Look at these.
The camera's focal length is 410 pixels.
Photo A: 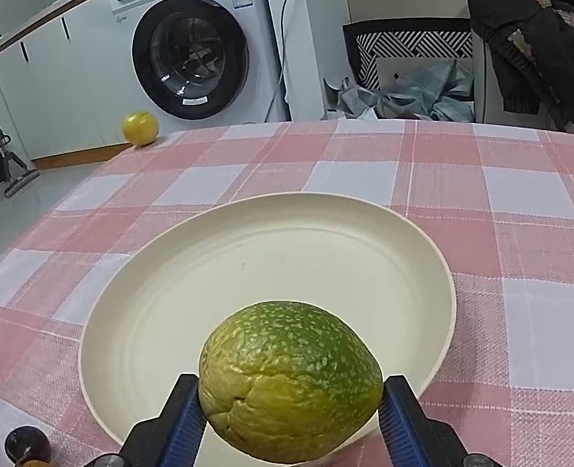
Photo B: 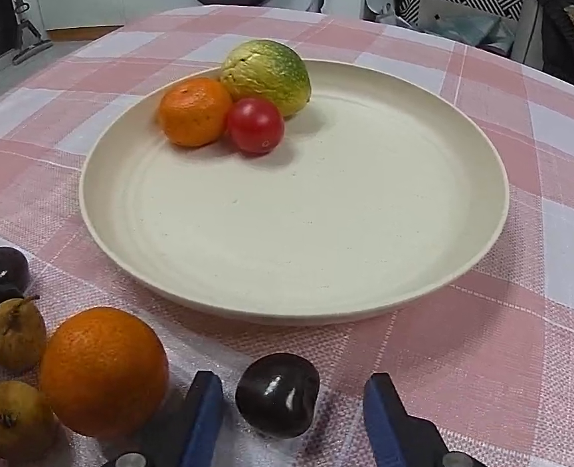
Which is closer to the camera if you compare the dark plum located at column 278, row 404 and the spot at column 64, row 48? dark plum located at column 278, row 404
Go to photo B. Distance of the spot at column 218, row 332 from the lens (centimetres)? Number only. 14.3
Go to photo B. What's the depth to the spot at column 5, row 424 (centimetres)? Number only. 9.6
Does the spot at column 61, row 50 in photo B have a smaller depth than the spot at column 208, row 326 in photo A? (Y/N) N
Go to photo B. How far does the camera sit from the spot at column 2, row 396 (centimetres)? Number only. 10.1
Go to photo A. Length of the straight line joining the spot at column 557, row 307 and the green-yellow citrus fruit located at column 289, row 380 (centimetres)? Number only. 17.7
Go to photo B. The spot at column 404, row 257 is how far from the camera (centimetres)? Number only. 16.4
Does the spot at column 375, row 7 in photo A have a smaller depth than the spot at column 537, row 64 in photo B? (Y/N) N
